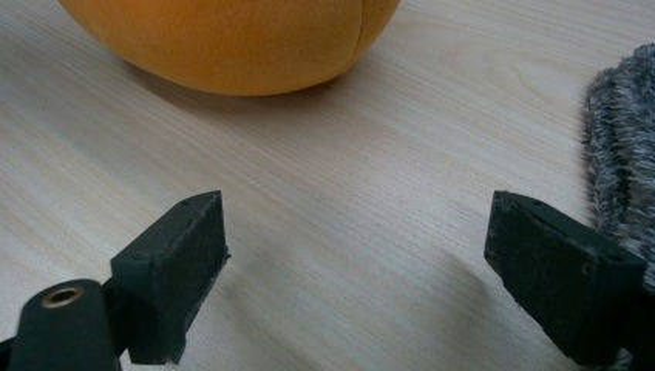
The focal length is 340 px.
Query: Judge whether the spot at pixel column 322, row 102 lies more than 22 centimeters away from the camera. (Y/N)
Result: N
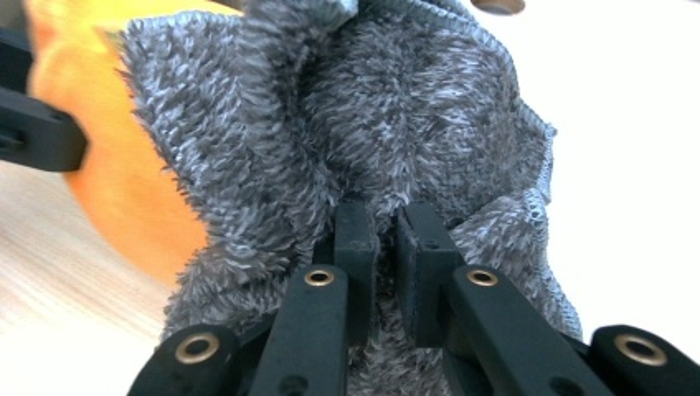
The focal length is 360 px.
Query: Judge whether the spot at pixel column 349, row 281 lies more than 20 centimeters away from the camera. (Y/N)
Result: N
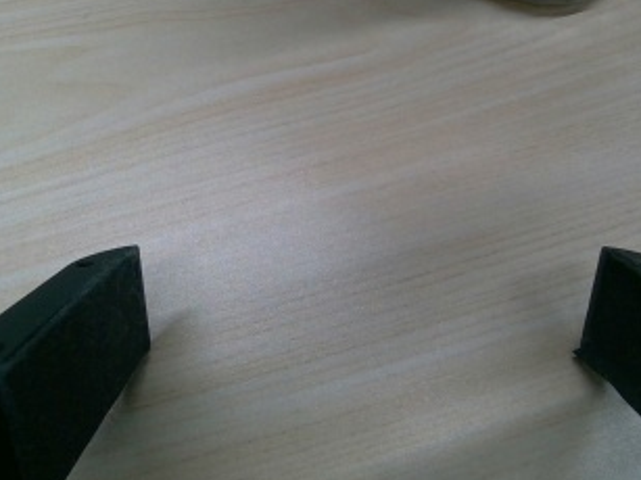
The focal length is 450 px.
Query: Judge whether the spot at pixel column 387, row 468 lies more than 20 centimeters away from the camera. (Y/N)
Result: N
